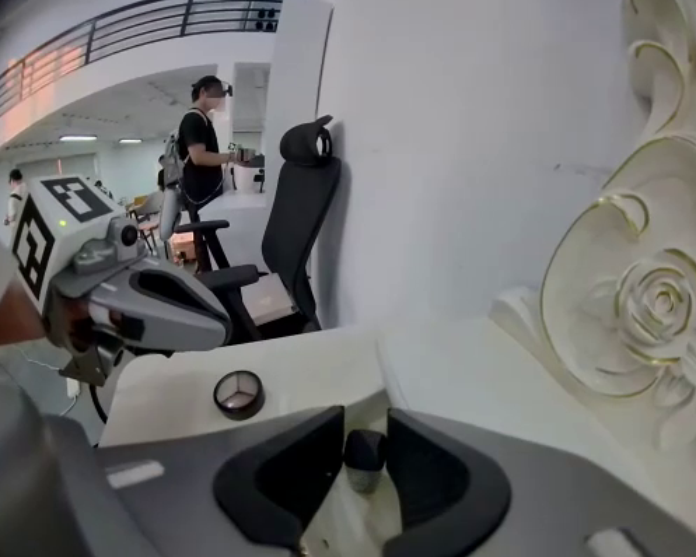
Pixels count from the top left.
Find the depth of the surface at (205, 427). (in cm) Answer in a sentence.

The surface at (205, 427) is at a depth of 15.4 centimeters.

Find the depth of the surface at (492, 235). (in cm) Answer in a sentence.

The surface at (492, 235) is at a depth of 21.1 centimeters.

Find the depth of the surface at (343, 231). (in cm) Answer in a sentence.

The surface at (343, 231) is at a depth of 70.4 centimeters.

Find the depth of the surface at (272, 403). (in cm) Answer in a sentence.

The surface at (272, 403) is at a depth of 18.7 centimeters.

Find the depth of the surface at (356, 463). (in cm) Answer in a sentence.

The surface at (356, 463) is at a depth of 8.3 centimeters.

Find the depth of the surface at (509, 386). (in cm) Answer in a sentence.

The surface at (509, 386) is at a depth of 11.6 centimeters.

